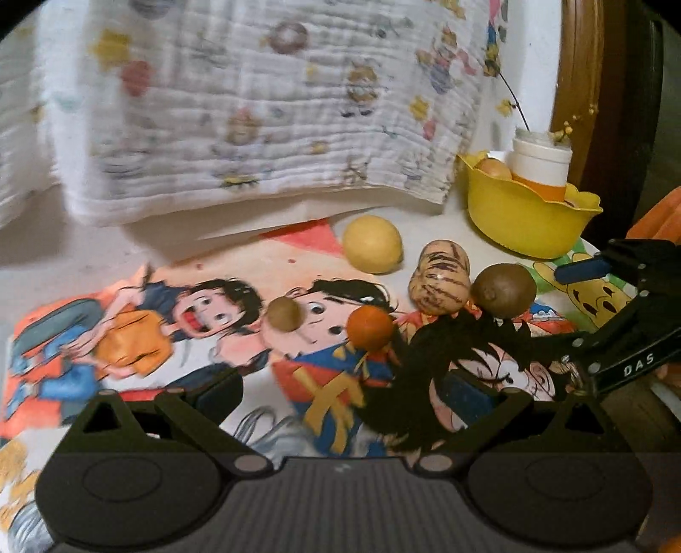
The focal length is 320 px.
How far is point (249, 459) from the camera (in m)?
0.061
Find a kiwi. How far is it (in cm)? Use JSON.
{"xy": [505, 290], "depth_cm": 24.7}
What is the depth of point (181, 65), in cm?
15.6
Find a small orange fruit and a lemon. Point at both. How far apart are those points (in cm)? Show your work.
Small orange fruit: pixel (370, 327), depth ≈ 21.9 cm
Lemon: pixel (372, 243), depth ≈ 28.8 cm
Offset in the image plane ≈ 7.1 cm
Depth offset = 28.8 − 21.9 = 6.9 cm
Distance = √(offset in the image plane² + depth offset²) = √(7.1² + 6.9²) = 9.9 cm
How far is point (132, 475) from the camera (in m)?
0.044
